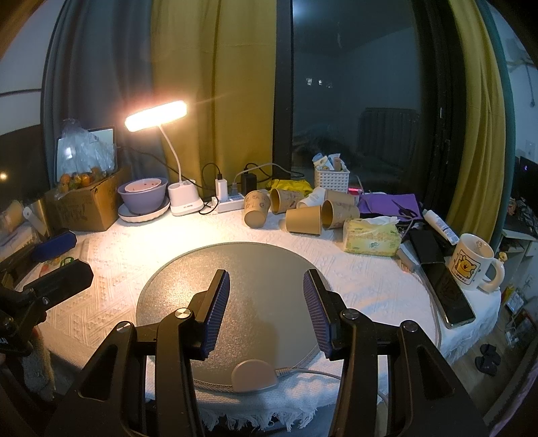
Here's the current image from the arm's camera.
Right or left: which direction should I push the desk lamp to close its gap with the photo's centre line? right
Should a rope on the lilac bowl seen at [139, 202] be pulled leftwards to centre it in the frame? no
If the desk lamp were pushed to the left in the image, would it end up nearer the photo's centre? no
